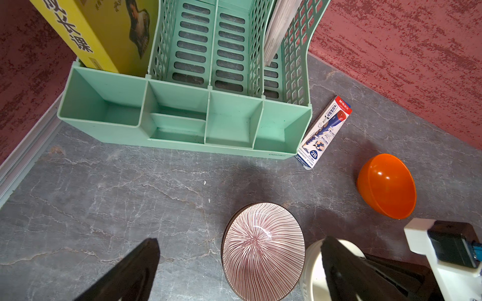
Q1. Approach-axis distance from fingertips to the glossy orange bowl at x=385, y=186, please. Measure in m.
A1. 0.221

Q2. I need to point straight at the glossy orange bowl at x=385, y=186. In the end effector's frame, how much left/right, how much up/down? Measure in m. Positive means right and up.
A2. 0.308, -0.137

